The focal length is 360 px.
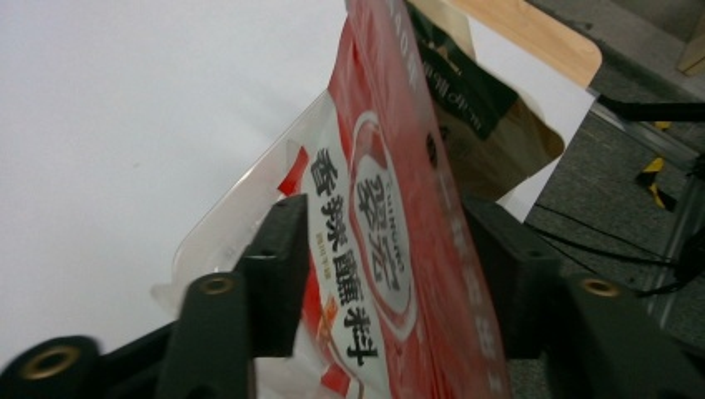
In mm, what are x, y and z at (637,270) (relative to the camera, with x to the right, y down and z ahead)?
(789, 197, 989)

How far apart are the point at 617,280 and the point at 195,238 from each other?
43.83 inches

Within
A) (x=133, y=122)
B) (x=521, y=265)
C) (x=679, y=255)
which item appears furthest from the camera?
(x=679, y=255)

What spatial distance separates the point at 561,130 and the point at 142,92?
1.267 ft

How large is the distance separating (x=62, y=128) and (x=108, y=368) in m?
0.319

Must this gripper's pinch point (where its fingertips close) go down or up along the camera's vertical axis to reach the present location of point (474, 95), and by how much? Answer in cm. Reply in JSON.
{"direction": "up", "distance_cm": 5.0}

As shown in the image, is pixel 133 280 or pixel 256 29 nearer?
pixel 133 280

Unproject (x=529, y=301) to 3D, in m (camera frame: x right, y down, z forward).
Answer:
(0.034, 0.020, 0.069)

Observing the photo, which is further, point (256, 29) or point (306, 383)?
point (256, 29)

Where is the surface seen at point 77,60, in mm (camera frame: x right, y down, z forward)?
(-243, -123, 318)

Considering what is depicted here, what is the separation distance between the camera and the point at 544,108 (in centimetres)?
35.2

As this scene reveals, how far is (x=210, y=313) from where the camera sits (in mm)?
62

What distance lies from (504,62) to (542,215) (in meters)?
0.777

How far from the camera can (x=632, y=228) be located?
1.027 m

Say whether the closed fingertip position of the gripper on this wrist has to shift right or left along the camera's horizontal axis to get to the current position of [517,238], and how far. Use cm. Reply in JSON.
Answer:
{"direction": "right", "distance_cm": 2.6}

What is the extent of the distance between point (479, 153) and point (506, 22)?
0.315 meters

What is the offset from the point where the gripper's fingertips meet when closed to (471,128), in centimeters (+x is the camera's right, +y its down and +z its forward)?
(4.7, -3.9, 5.5)

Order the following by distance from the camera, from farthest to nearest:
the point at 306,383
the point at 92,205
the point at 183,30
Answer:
the point at 183,30 → the point at 92,205 → the point at 306,383

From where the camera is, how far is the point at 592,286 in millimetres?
66

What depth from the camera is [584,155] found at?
3.575 feet

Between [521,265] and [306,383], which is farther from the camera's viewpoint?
[306,383]

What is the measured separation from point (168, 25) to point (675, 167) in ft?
4.573

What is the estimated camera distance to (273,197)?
29.0 centimetres

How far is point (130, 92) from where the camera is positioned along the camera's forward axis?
312mm

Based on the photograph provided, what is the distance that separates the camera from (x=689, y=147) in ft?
3.632

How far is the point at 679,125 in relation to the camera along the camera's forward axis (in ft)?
3.705

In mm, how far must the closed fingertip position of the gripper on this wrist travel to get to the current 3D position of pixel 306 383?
188
